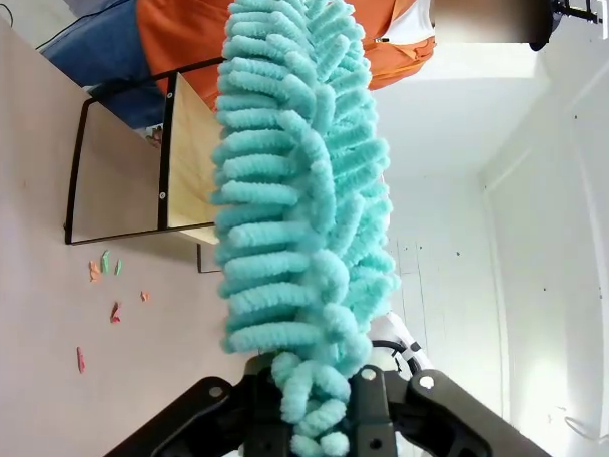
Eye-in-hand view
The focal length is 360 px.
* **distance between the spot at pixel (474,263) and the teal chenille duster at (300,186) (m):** 3.16
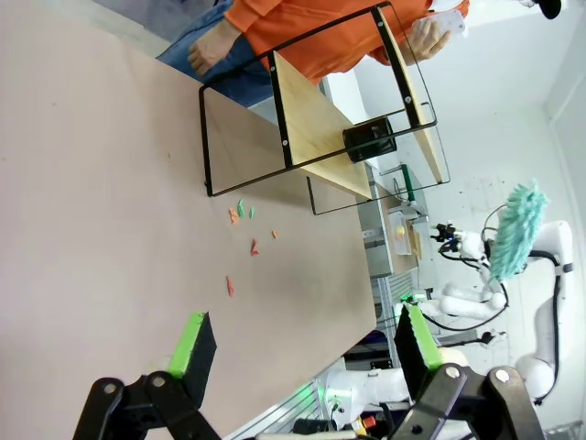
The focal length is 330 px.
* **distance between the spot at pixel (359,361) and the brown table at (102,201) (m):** 2.23
